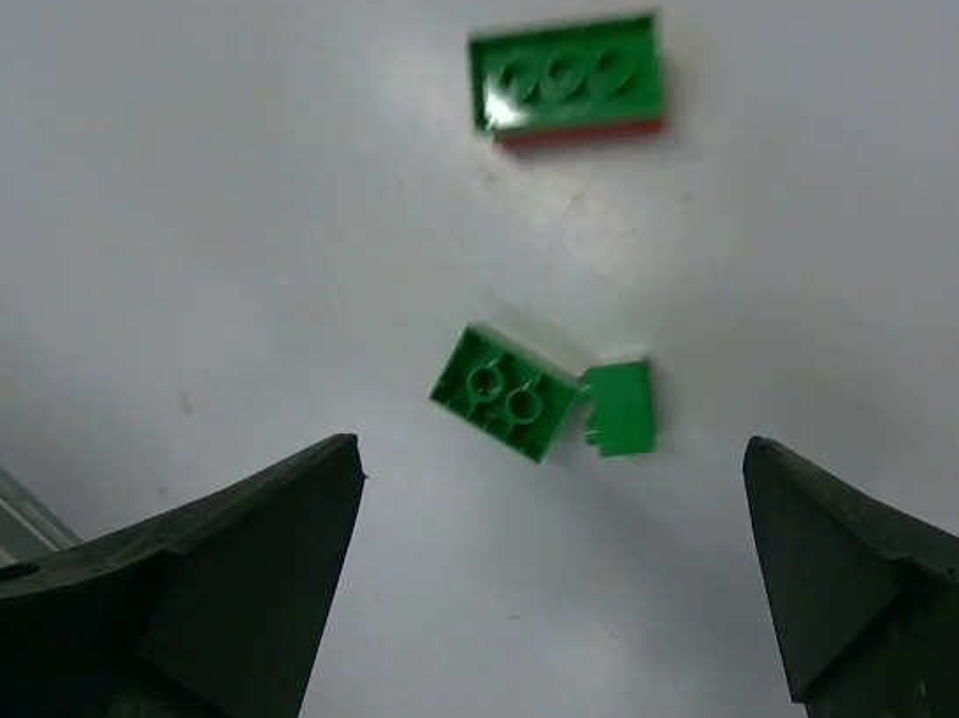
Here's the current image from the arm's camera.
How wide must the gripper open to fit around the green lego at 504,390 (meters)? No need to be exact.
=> Around 0.03 m, I'd say.
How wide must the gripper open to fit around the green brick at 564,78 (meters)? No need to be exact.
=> Around 0.03 m, I'd say.
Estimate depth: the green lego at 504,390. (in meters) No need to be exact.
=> Somewhere near 0.25 m.
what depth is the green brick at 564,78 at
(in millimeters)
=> Somewhere near 230 mm.
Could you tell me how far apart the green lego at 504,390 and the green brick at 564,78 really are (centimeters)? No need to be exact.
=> I get 11 cm.
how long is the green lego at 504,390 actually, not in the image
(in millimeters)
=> My estimate is 48 mm.
